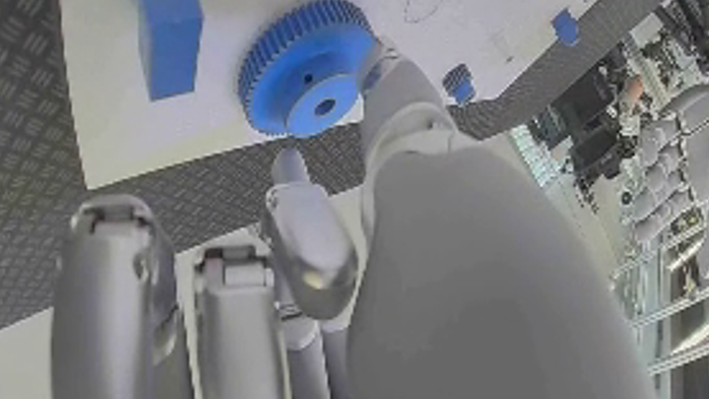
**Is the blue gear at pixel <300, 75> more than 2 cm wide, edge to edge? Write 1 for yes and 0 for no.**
1

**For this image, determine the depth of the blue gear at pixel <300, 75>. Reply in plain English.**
About 12.2 cm from the camera.

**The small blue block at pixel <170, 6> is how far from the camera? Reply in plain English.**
The small blue block at pixel <170, 6> sits about 6.0 cm away.

